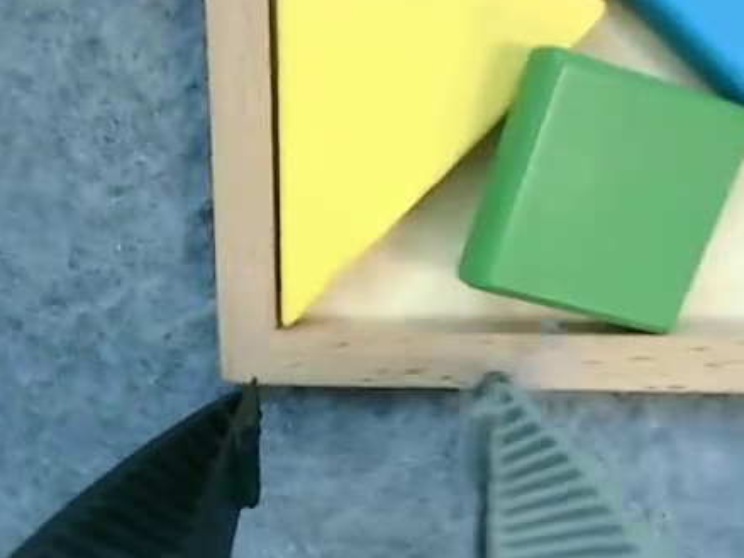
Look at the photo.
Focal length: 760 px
Quick check: width of the green square in m?
It measures about 0.033 metres.
